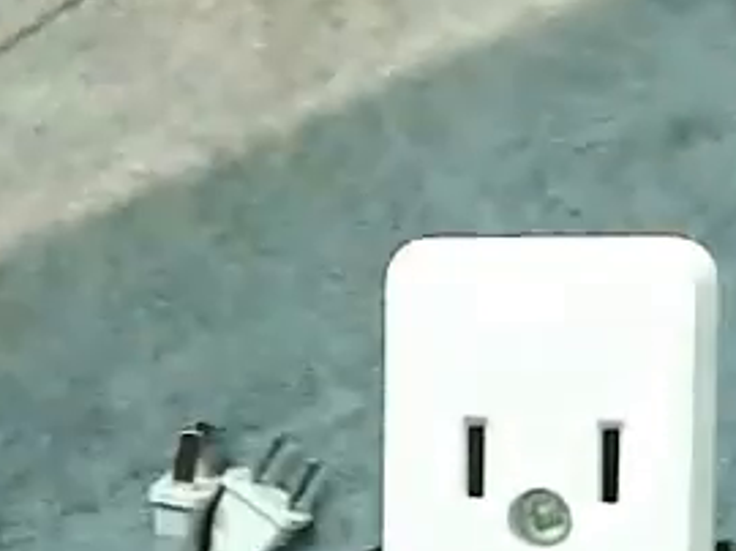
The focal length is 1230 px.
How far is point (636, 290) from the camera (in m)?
0.12
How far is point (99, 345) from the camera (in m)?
0.35
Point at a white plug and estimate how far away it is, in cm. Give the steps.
Pixel: (546, 511)
Opposite edges: (382, 544), (712, 548)
Span in pixels = sqrt((712 - 382)^2 + (548 - 544)^2) = 330 px
True span: about 3.2 cm
Distance = focal length * true span / span in pixels = 1230 * 3.2 / 330 = 11.9 cm
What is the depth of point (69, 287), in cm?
35.1
